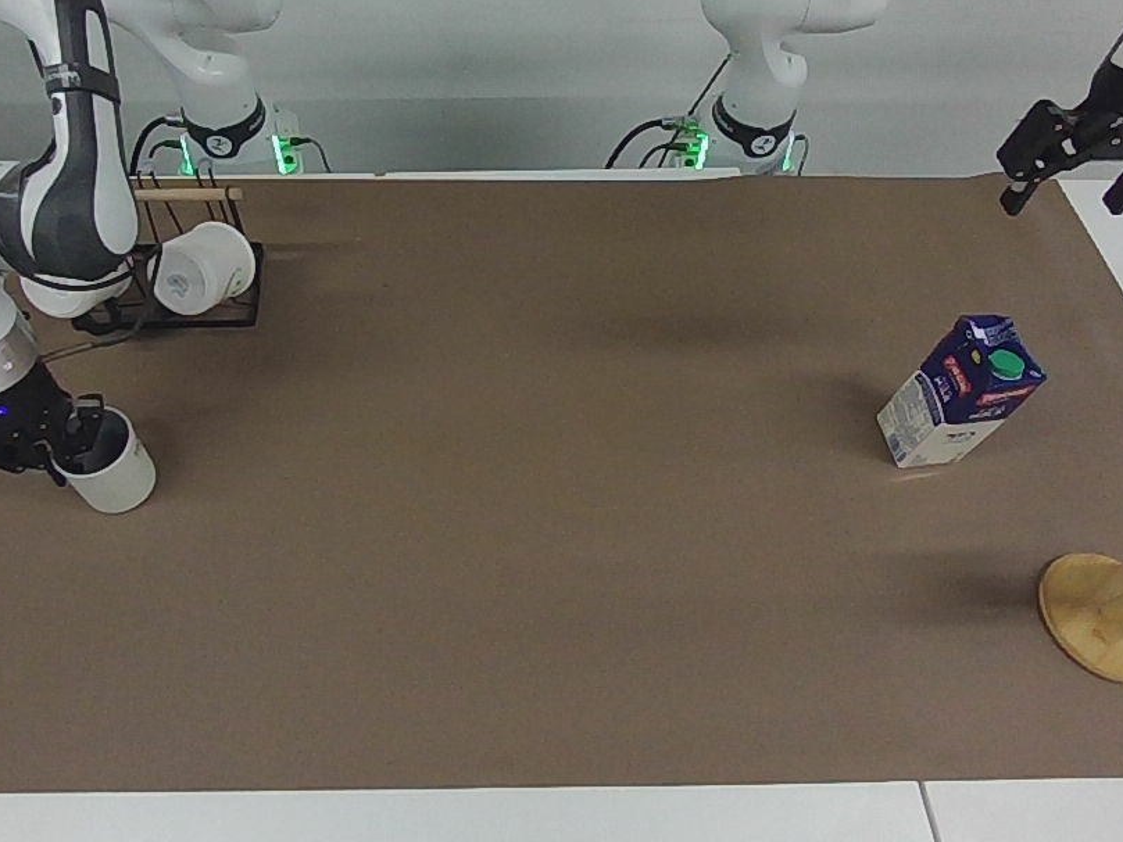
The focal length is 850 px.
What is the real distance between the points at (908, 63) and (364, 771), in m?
1.79
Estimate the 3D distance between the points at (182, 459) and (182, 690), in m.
0.26
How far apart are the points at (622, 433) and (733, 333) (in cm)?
21.6
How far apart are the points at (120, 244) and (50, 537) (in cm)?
38.2
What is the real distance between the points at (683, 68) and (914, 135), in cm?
63.1
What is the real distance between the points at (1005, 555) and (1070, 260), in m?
0.49
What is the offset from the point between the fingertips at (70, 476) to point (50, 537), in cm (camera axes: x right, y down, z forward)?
-2.9, 6.8, 1.7
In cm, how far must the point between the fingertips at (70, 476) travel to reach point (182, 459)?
11.7
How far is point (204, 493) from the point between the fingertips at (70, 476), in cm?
13.7
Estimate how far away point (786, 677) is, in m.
0.84
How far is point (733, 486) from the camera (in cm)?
96.7
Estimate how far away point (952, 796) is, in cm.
78.6
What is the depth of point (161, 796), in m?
0.77
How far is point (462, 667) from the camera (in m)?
0.84
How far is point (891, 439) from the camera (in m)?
0.99
